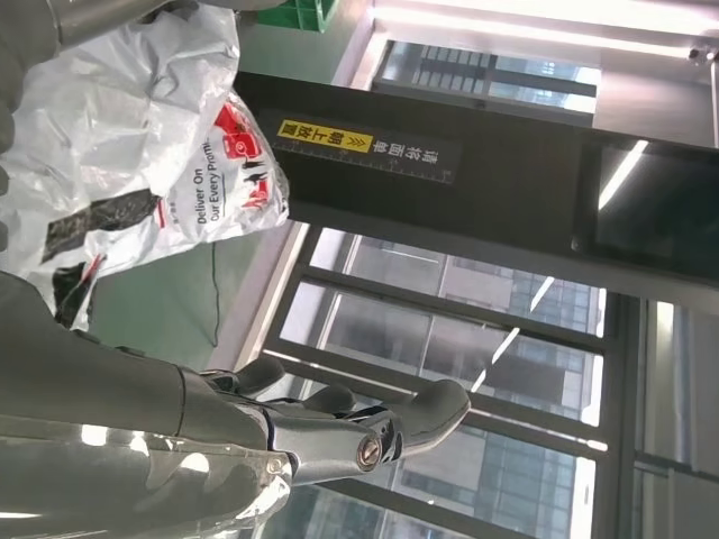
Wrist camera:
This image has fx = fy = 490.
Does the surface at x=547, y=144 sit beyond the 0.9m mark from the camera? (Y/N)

N

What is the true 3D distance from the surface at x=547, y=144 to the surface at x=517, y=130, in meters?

0.028

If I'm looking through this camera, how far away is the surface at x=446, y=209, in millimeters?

407

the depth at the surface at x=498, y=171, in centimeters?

41.5

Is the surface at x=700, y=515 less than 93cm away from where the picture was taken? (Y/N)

N

